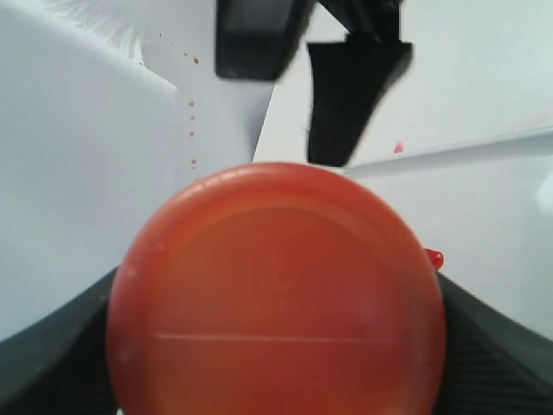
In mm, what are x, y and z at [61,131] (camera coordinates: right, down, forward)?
(-252, -89, 528)

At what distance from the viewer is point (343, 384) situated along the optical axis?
88mm

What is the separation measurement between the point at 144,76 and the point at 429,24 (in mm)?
344

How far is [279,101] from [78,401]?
660 mm

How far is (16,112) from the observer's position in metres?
0.500

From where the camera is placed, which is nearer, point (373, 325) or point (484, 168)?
point (373, 325)

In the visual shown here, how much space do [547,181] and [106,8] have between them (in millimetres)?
520

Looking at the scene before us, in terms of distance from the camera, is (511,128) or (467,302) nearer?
(467,302)

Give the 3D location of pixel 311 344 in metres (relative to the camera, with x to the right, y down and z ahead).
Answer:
(0.007, 0.026, 0.088)

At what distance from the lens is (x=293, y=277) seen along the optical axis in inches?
3.46

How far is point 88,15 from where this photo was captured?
0.543 metres

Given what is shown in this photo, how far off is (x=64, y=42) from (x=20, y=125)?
109mm

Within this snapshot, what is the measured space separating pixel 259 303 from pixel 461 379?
0.134 feet

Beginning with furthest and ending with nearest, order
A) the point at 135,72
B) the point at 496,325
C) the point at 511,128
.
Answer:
the point at 135,72 > the point at 511,128 > the point at 496,325

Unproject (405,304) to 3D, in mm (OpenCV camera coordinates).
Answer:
(25, 19, 89)

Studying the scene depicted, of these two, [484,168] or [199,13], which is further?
[199,13]

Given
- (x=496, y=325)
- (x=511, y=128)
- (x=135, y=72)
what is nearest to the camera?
(x=496, y=325)

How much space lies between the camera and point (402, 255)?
9.0 cm

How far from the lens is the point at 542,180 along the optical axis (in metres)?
0.342

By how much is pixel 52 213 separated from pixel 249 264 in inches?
20.12

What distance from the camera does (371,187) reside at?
48.6 cm

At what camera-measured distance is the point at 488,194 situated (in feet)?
1.229

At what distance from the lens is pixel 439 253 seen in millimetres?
391
